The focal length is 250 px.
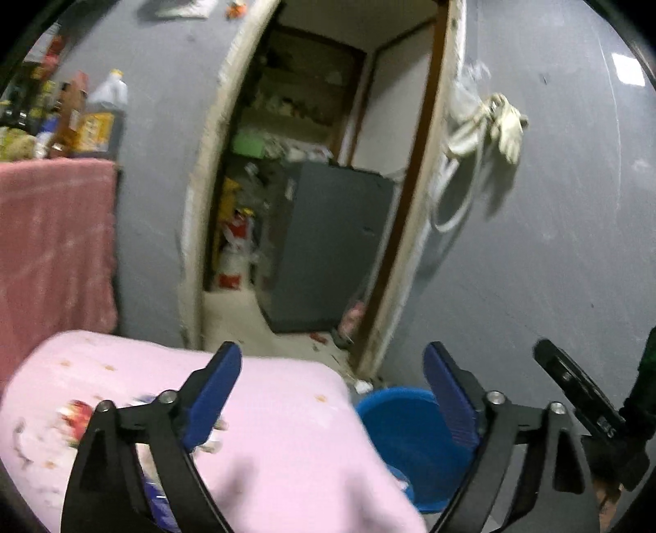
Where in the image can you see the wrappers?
[78, 413]

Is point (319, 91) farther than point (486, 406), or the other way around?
point (319, 91)

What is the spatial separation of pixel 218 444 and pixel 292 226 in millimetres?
943

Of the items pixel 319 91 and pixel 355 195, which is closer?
pixel 355 195

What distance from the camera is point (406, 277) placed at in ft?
2.963

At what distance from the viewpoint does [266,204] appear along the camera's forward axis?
147.9cm

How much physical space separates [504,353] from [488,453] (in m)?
0.754

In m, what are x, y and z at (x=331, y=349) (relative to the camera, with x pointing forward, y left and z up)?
(1.242, -0.010, -0.371)

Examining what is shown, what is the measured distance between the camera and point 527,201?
1.815ft

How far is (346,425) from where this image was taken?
0.826ft

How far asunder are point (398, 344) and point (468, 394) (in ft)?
3.358

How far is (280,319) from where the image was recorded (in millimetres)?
1226

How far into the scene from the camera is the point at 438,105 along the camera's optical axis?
28.12 inches

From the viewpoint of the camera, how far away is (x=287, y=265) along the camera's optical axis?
1.114 metres

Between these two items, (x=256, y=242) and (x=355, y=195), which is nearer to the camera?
(x=355, y=195)

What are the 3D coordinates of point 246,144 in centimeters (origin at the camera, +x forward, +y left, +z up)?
(147.8, 56.7, 89.8)

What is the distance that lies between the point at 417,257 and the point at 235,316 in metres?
0.988

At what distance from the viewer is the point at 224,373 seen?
3.48 inches
